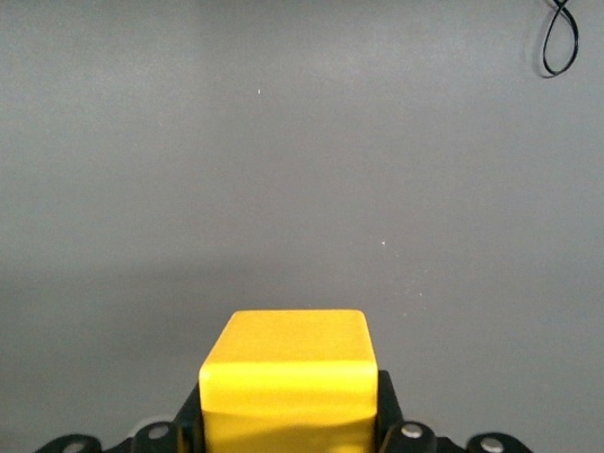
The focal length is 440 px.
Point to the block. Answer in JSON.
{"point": [287, 367]}
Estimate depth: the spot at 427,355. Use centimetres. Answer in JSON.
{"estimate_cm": 58.3}
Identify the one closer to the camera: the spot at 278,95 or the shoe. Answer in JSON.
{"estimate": null}
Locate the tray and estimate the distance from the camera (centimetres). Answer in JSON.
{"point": null, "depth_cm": null}
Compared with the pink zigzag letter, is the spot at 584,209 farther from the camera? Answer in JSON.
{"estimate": null}
